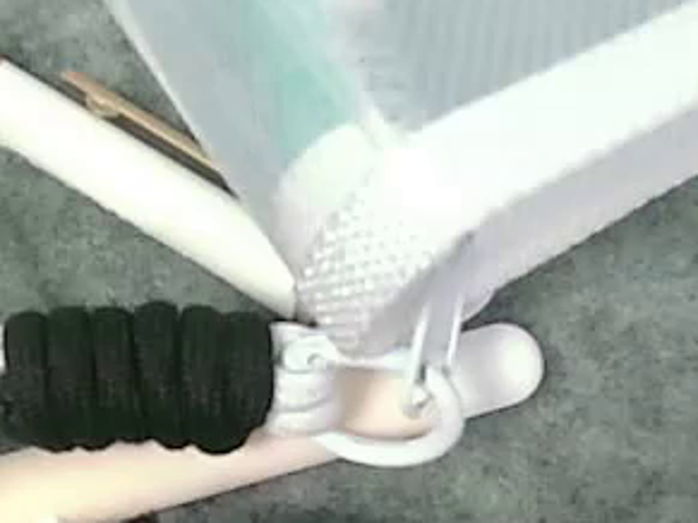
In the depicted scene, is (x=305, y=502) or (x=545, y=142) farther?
(x=305, y=502)

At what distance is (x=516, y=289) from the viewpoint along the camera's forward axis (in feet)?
0.505

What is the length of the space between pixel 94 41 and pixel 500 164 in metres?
0.082

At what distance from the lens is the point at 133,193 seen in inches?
5.83

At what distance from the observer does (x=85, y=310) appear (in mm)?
128

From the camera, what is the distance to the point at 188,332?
0.411 feet

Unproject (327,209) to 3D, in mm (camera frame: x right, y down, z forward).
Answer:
(-2, -5, 105)

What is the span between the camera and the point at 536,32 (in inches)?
6.51

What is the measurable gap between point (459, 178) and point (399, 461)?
4.8 cm

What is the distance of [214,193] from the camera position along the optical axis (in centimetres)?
14.9

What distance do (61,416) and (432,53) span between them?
0.077m

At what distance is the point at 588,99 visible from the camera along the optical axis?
10.6cm

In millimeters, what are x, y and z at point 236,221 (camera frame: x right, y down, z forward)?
(-15, -5, 147)

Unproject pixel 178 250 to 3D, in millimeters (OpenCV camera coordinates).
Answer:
(-24, -2, 150)

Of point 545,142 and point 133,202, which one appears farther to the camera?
point 133,202

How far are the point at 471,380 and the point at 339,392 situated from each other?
1.7 cm

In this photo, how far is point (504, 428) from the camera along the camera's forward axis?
148 mm

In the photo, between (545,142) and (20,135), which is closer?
(545,142)

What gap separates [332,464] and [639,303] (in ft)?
0.158

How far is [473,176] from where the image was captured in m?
0.100

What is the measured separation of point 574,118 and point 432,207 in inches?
0.66
